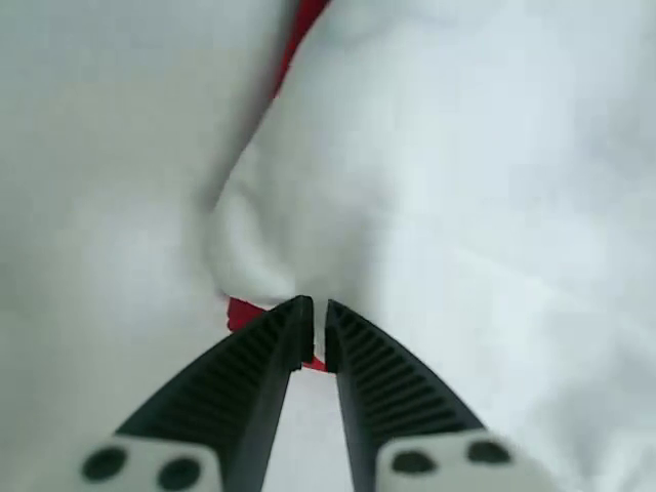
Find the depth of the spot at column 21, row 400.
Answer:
Somewhere near 0.172 metres.
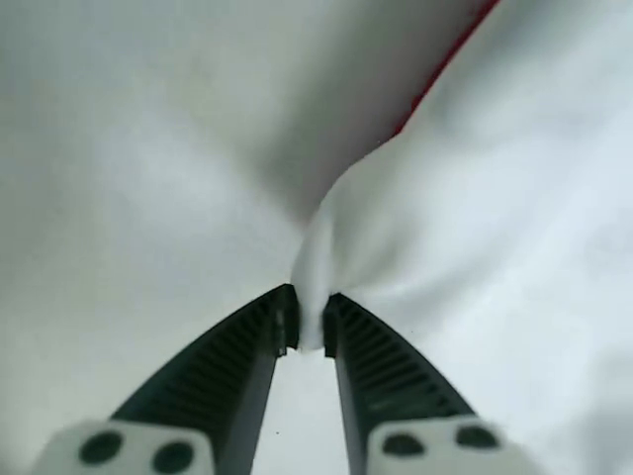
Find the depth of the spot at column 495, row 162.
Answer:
Somewhere near 0.132 metres.
